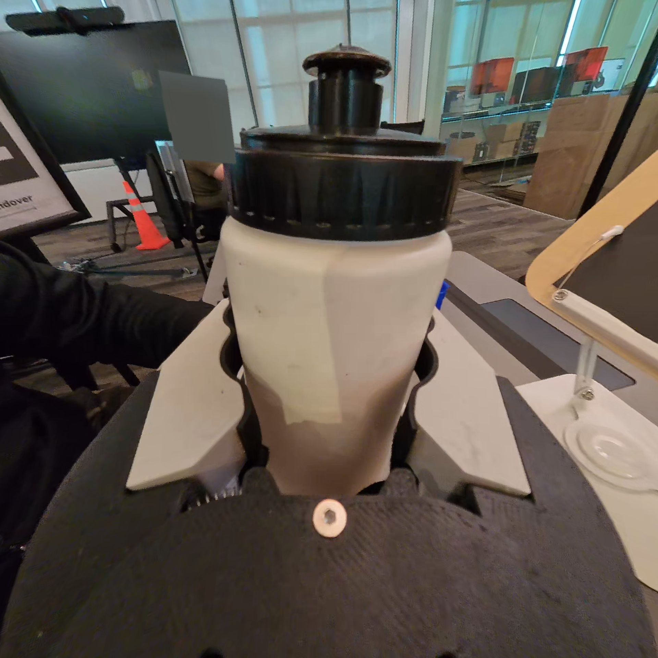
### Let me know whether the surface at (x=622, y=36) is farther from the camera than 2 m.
Yes.

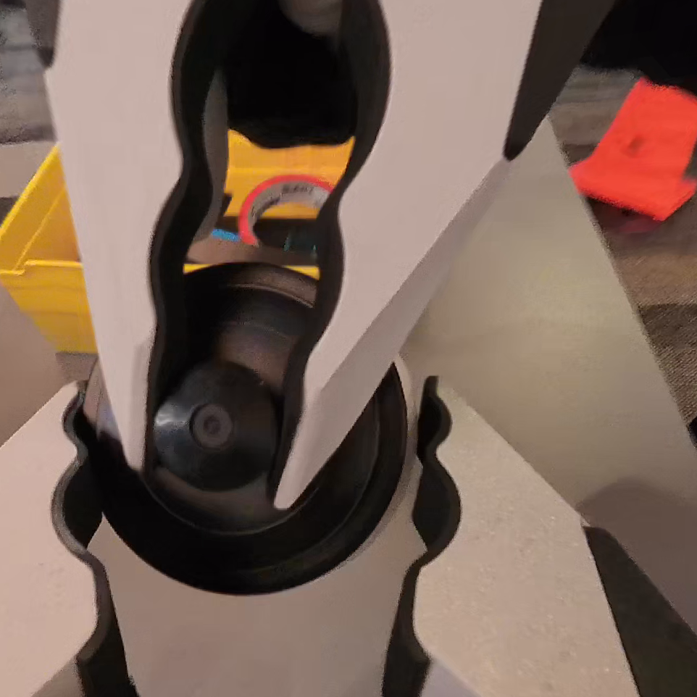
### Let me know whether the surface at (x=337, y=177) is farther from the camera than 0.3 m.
Yes.

